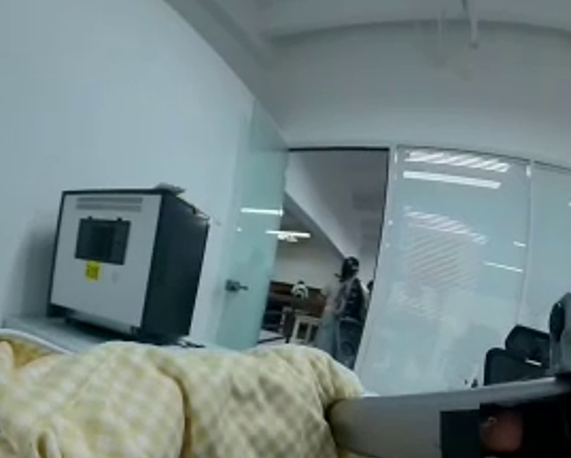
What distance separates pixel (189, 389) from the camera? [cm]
9.8 centimeters
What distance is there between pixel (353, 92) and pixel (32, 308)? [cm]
290.8 centimeters
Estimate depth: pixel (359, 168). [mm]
3209 millimeters
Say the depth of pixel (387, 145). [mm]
2790 millimeters
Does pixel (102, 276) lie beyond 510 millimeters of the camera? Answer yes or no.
Yes
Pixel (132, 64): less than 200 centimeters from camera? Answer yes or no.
Yes
